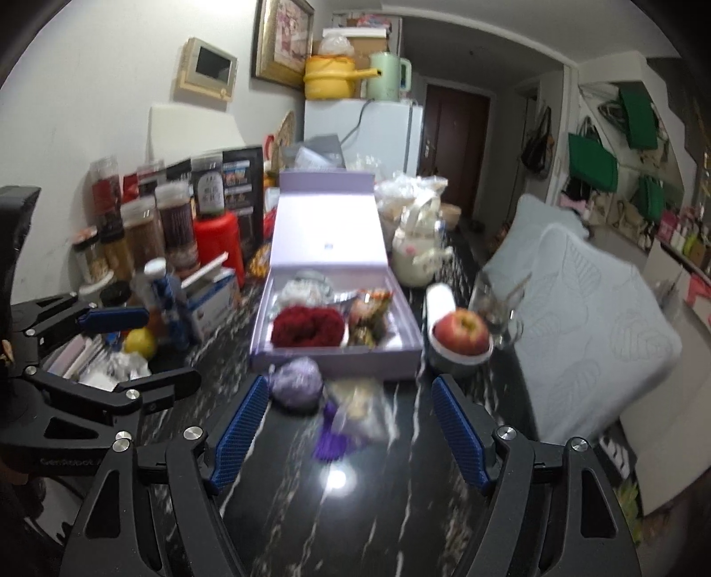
In terms of distance to the camera, between the point at <340, 411> and the point at <559, 360> the larger belongs to the point at <559, 360>.
The distance separating the point at <340, 411> and the point at <415, 128> is roughly 44 inches.
Of the point at <432, 198> and the point at <561, 201>, the more distant from the viewpoint is the point at <561, 201>.
In the comparison between the point at <415, 128> and the point at <554, 375>, the closer to the camera is the point at <554, 375>.
